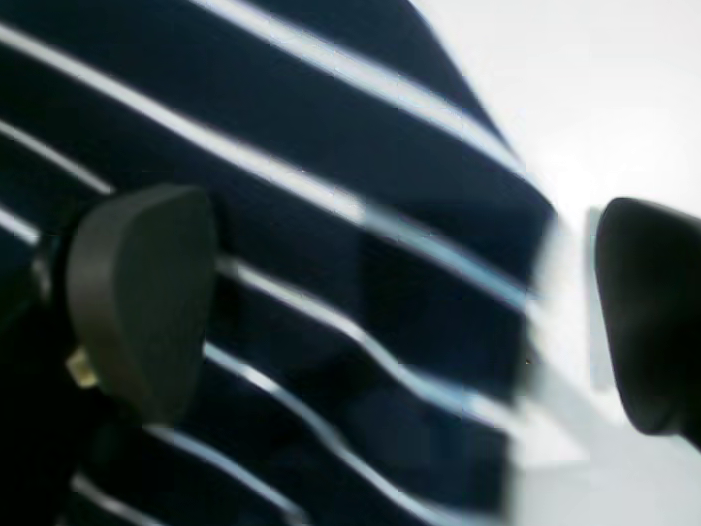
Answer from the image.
How far away from the viewer does the surface at (261,2) sit? No need to be exact. Write numbers in words. Thirteen centimetres.
Work out how far the surface at (472,130) is from the camera's viewpoint. No need to be exact. Write numbers in words. Thirteen centimetres.
the depth at the surface at (645,125)? No need to be exact. Write numbers in words. Twelve centimetres.
What's the depth to the surface at (298,292)? No need to be exact. Write numbers in words. Fourteen centimetres.
Checking: how far is the surface at (536,340) from my camera right now? No need to be exact. Write numbers in words. Thirteen centimetres.
If you stretched a string from the surface at (298,292) straight to the surface at (645,125), how long would it be? No need to be exact. Write numbers in words. Nine centimetres.
